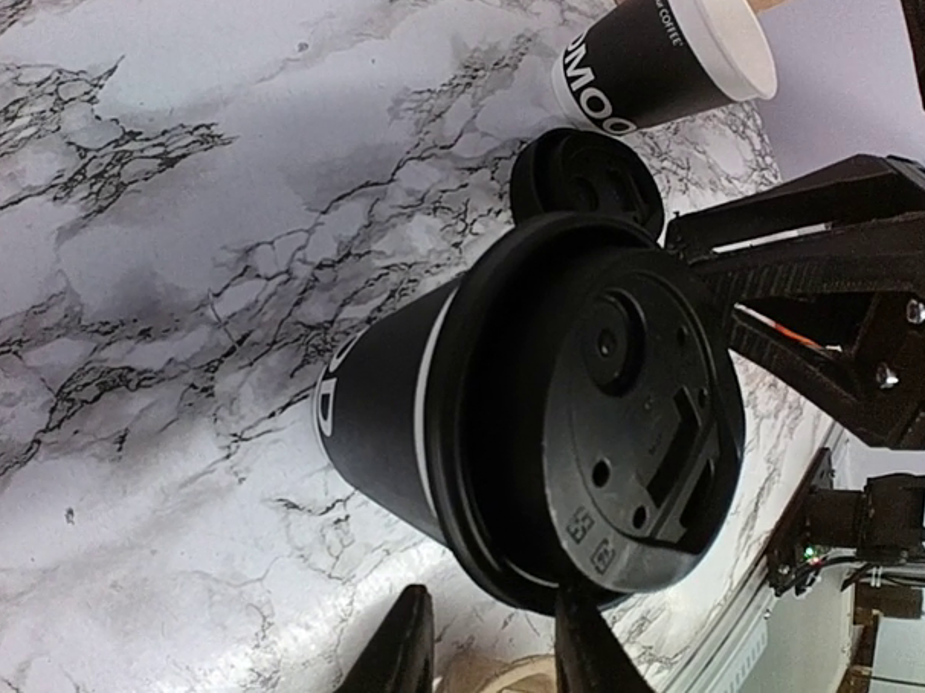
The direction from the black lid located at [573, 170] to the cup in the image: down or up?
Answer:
Up.
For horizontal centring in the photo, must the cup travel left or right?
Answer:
Left.
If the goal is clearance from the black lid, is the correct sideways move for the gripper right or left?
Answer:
Left.
